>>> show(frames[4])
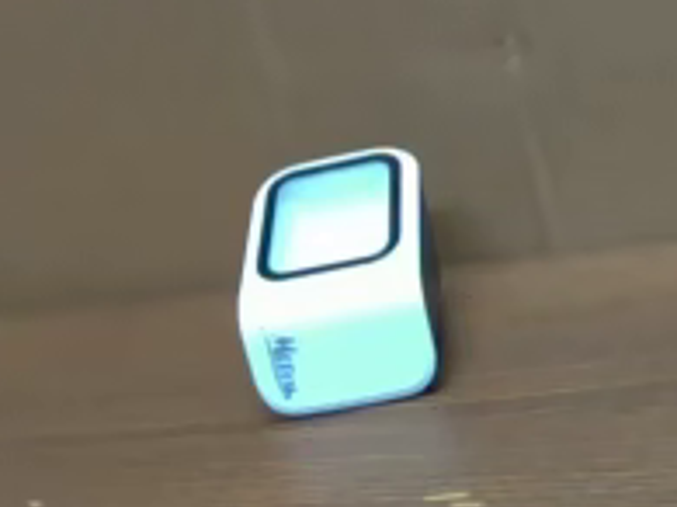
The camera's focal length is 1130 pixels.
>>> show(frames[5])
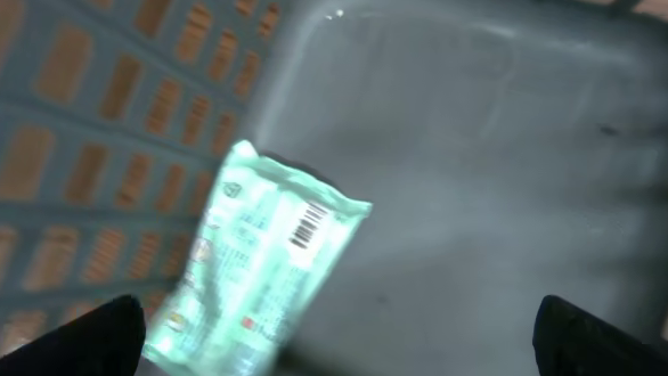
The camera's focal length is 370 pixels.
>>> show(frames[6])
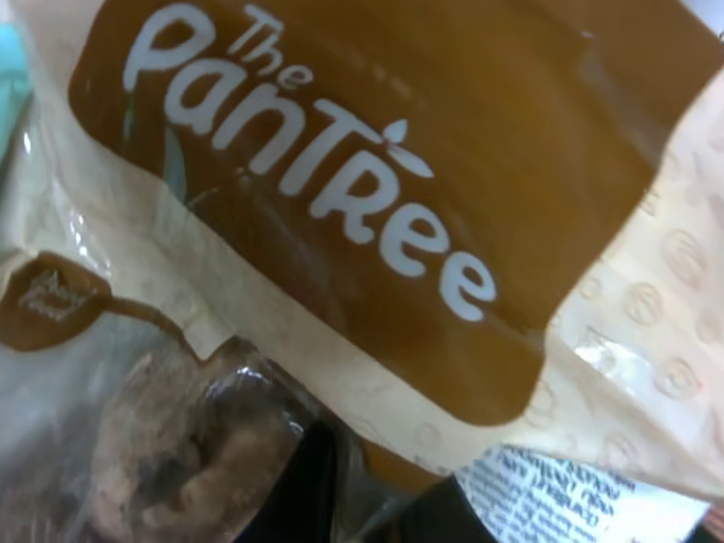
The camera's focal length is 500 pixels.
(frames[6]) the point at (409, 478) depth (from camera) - 0.07 m
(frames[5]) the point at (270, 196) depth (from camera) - 0.21 m
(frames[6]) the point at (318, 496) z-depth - 0.07 m
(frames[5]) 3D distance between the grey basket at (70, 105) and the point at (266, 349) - 0.15 m
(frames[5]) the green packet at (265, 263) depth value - 0.20 m
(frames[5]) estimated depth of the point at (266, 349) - 0.20 m
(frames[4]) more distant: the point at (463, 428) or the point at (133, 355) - The point at (133, 355)
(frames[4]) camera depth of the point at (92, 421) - 0.61 m
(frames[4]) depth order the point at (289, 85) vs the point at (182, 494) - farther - The point at (289, 85)
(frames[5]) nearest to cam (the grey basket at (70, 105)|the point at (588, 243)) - The grey basket at (70, 105)
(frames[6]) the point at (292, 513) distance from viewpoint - 0.06 m
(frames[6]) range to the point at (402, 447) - 0.08 m
